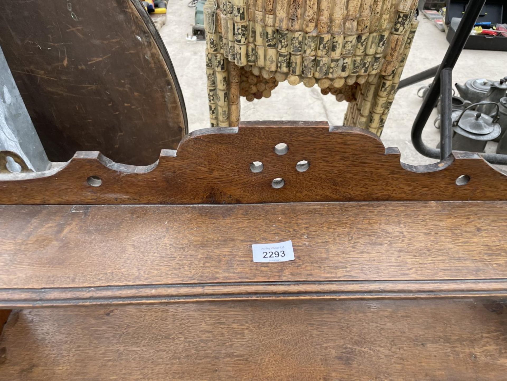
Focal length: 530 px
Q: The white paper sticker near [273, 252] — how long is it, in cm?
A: Best guess, 6.6 cm.
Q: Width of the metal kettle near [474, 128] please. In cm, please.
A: roughly 17.4 cm
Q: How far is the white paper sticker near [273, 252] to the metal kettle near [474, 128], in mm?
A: 1066 mm or so.
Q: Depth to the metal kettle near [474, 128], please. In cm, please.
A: Maybe 166.2 cm.
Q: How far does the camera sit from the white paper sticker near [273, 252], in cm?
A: The depth is 87.4 cm.
